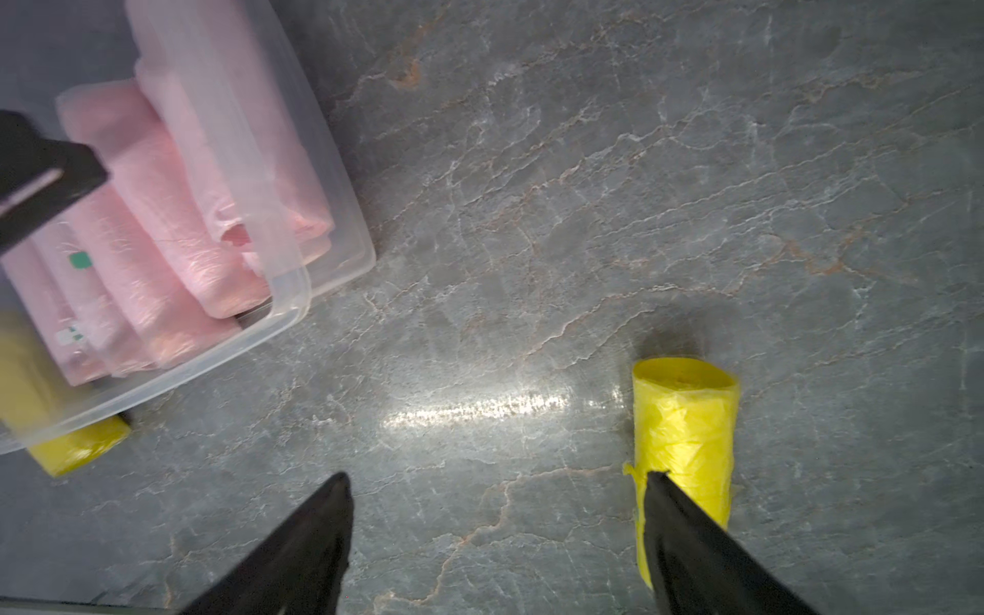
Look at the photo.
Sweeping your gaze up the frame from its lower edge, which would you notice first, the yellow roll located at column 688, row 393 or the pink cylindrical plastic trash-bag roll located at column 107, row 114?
the yellow roll

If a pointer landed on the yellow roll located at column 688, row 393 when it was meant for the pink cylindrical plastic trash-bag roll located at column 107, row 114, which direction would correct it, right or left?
left

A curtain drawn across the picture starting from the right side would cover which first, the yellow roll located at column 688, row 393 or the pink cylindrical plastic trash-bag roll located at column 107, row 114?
the yellow roll

